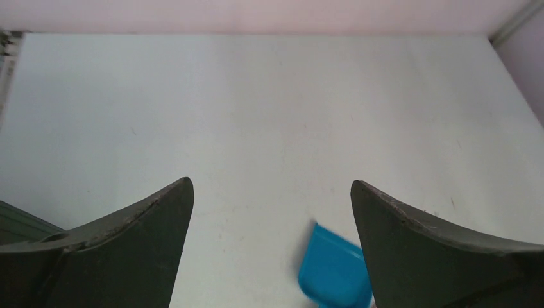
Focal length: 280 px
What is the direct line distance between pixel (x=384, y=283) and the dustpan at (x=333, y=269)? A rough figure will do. 36 centimeters
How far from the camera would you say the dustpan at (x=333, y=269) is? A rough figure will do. 44 centimeters
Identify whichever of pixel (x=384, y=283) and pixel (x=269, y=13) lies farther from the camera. pixel (x=269, y=13)
